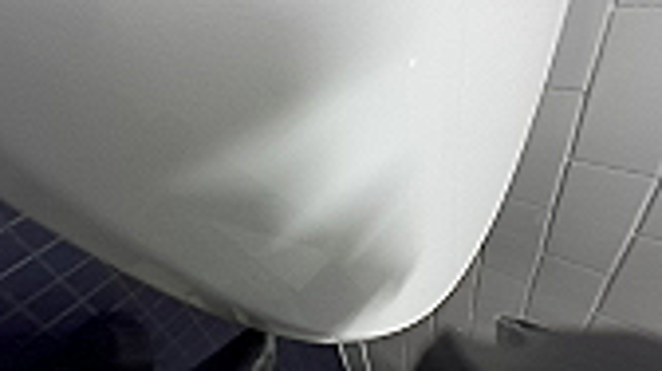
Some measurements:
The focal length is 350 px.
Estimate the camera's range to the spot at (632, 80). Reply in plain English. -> About 320 mm from the camera.
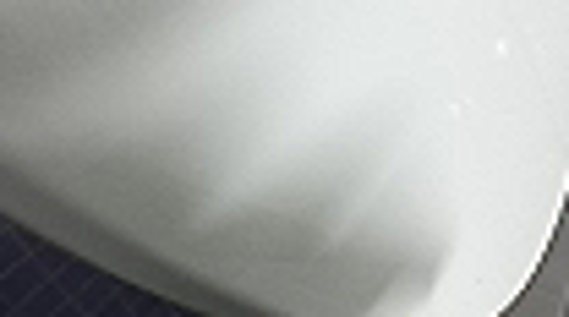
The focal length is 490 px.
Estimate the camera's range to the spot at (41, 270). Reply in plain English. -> About 679 mm from the camera.
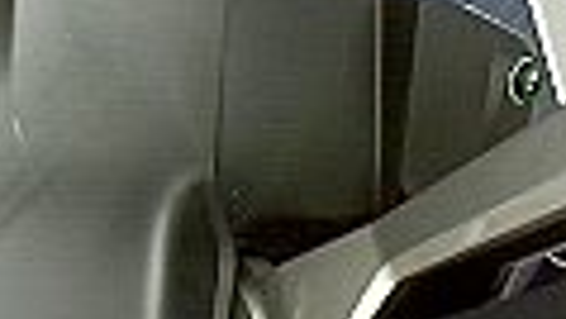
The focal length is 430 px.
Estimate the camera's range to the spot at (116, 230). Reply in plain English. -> About 285 mm from the camera.
